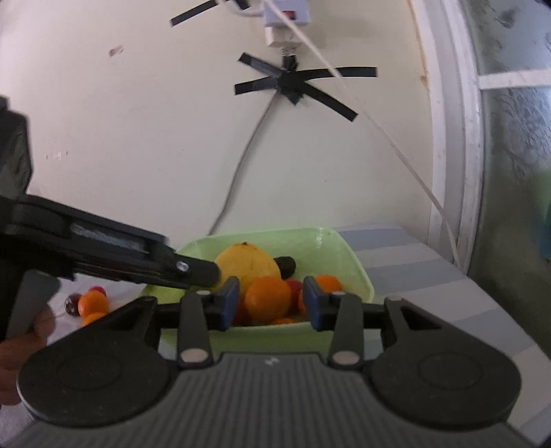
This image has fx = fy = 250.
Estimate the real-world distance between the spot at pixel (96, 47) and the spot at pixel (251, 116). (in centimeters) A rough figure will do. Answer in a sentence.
The straight-line distance between the spot at pixel (96, 47) and the spot at pixel (251, 116) is 36 centimetres.
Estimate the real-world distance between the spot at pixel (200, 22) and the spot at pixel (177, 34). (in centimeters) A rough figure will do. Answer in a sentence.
The straight-line distance between the spot at pixel (200, 22) and the spot at pixel (177, 34) is 4 centimetres.
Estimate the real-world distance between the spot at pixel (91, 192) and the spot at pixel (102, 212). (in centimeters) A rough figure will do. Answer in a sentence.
The straight-line distance between the spot at pixel (91, 192) and the spot at pixel (102, 212) is 5 centimetres.
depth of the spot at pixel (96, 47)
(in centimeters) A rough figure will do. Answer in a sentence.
Relative to the camera, the spot at pixel (96, 47) sits at a depth of 33 centimetres.
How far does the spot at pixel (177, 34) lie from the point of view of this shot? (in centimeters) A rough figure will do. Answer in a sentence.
The distance between the lens and the spot at pixel (177, 34) is 33 centimetres.
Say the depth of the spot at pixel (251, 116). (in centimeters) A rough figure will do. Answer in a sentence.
The scene depth at the spot at pixel (251, 116) is 38 centimetres.
